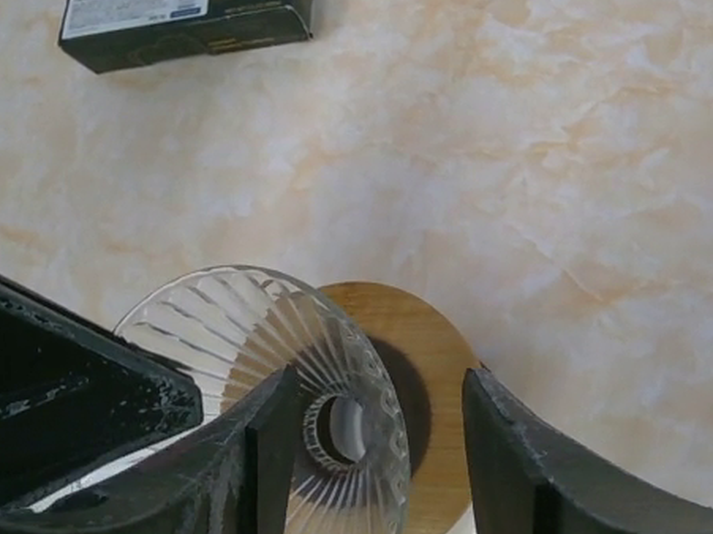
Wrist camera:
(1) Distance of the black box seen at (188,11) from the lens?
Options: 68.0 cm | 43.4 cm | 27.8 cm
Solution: 43.4 cm
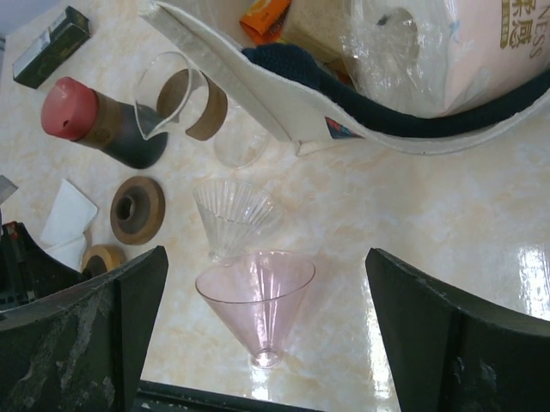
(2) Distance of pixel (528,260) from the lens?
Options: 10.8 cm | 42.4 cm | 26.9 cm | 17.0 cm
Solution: 26.9 cm
